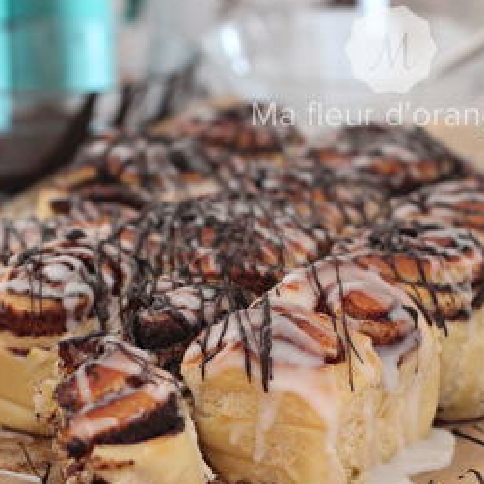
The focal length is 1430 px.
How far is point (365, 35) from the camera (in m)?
0.765
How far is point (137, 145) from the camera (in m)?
0.615
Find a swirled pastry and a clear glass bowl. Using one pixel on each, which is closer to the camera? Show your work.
Swirled pastry: at (315, 380), depth: about 42.4 cm
Clear glass bowl: at (39, 93), depth: about 66.3 cm
Compare the depths: 42.4 < 66.3
Closer: swirled pastry
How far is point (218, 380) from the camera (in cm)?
43.1
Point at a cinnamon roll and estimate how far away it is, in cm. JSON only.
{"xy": [124, 452], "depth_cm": 40.0}
